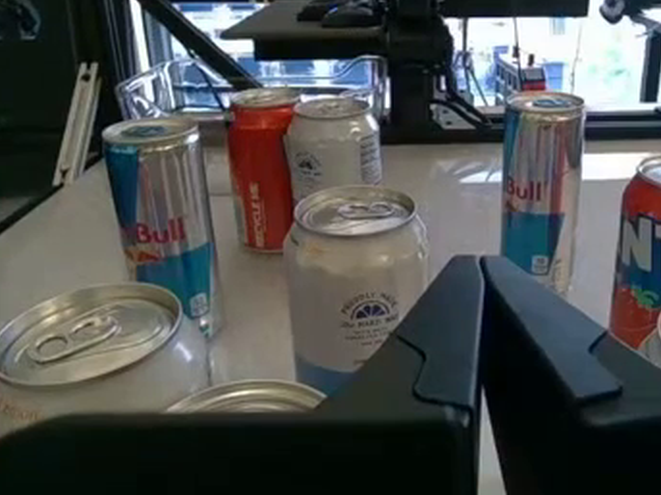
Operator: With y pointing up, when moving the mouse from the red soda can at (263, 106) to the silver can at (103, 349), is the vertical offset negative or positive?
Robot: negative
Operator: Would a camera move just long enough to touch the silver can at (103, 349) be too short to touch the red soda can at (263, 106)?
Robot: yes
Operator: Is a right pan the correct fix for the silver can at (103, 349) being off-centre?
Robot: no
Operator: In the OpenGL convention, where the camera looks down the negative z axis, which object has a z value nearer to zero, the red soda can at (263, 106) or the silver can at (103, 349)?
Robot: the silver can
